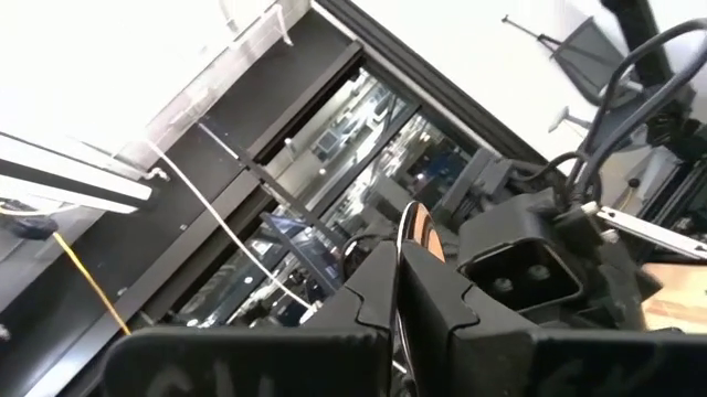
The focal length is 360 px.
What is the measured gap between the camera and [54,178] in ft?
4.471

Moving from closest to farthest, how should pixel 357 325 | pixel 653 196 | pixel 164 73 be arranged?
pixel 357 325
pixel 653 196
pixel 164 73

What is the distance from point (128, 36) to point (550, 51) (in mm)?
3023

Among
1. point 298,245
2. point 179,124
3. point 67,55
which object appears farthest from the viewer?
point 179,124

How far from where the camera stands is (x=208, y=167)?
3292mm

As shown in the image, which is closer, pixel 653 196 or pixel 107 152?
pixel 653 196

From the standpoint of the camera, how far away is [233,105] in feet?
11.309

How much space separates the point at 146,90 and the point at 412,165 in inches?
98.78

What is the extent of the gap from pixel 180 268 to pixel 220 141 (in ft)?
3.934

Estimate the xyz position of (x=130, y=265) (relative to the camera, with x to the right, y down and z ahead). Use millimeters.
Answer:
(-1857, 521, 2914)

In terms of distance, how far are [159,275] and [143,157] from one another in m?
1.038

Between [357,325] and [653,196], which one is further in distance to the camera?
[653,196]

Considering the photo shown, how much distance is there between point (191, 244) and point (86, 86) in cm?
135.8

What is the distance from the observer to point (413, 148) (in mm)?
3845

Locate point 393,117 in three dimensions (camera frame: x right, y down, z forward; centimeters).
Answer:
(39.7, -90.9, 384.0)

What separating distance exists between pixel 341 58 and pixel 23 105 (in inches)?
98.87

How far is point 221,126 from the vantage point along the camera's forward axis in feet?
11.165

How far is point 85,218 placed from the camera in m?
2.742

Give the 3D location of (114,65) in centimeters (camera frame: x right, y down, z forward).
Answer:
(-161.7, -91.1, 235.8)

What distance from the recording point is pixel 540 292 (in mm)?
181

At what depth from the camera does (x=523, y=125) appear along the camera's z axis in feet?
9.453

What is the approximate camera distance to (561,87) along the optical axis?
2.816 metres

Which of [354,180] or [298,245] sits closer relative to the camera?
[298,245]
